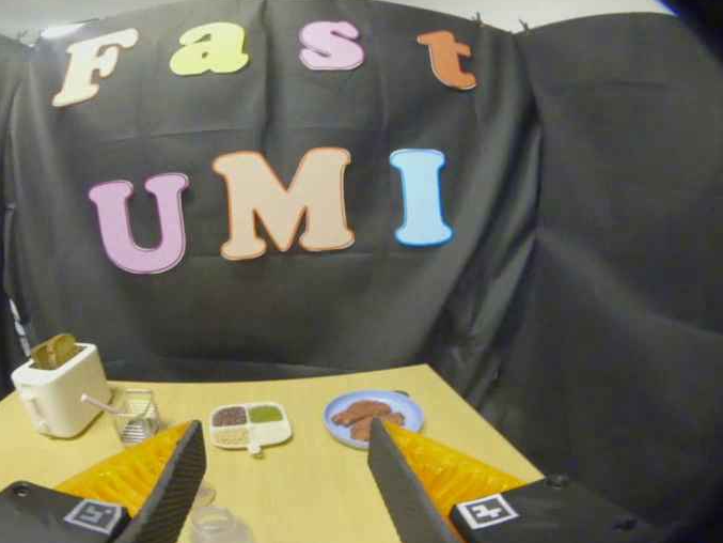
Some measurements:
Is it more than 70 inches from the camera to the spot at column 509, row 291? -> no
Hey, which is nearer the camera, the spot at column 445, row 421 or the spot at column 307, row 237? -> the spot at column 445, row 421
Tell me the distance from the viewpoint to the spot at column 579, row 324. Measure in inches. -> 32 inches
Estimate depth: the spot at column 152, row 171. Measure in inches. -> 31 inches
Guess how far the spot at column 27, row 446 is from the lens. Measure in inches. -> 14 inches
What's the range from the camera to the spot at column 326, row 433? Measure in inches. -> 23 inches
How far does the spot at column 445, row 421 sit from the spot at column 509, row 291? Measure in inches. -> 20 inches
